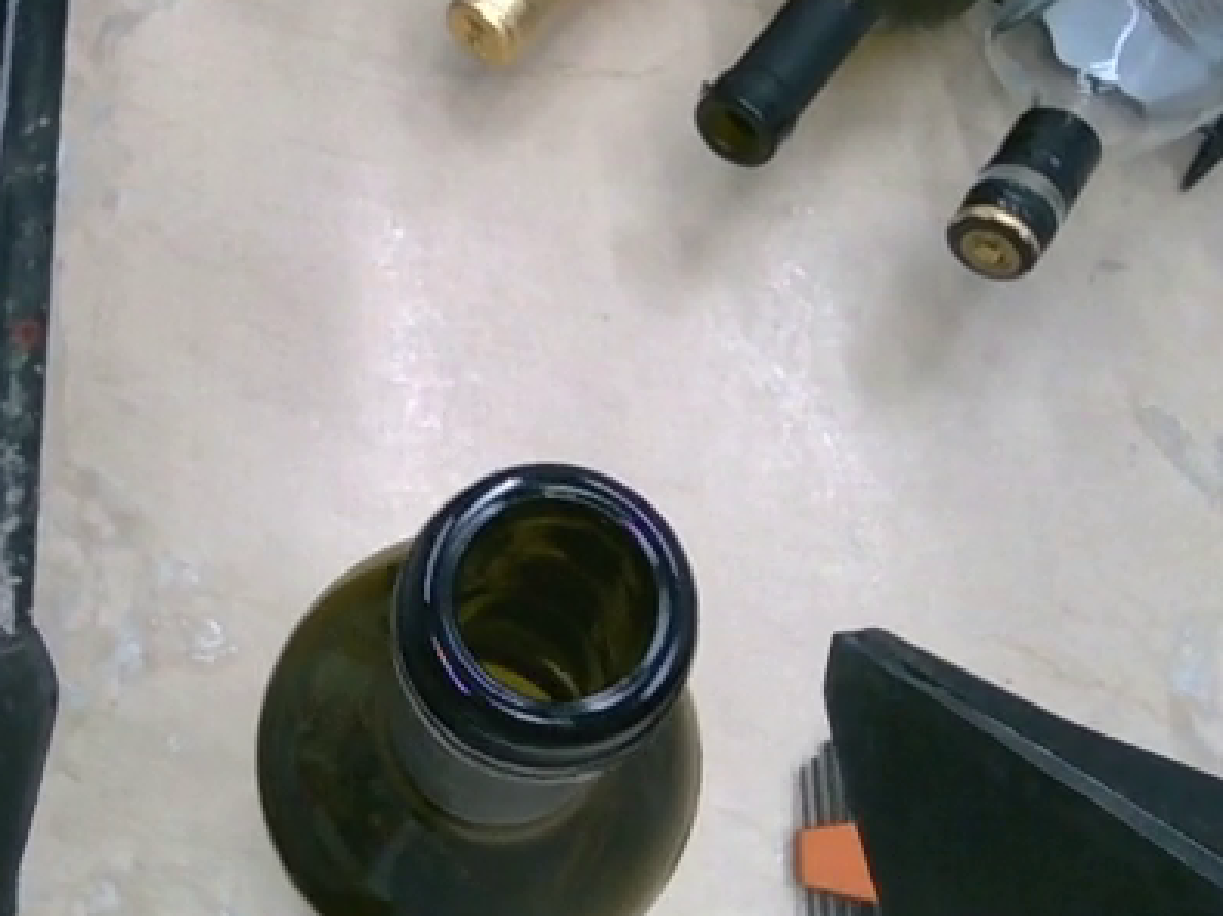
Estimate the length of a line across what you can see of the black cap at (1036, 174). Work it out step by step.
Real size ≈ 5.8 cm
Endpoints: (978, 270), (1073, 114)
Apparent size = √((1073 − 978)² + (270 − 114)²) = 183 px
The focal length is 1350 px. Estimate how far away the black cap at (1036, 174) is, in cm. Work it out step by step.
Depth = focal length × real size / apparent size = 1350 × 5.8 / 183 = 42.8 cm
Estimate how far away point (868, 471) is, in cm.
43.9
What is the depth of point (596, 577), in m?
0.130
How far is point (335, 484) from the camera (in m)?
0.428
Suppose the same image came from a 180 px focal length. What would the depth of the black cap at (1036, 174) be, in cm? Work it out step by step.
Depth = focal length × real size / apparent size = 180 × 5.8 / 183 = 5.7 cm
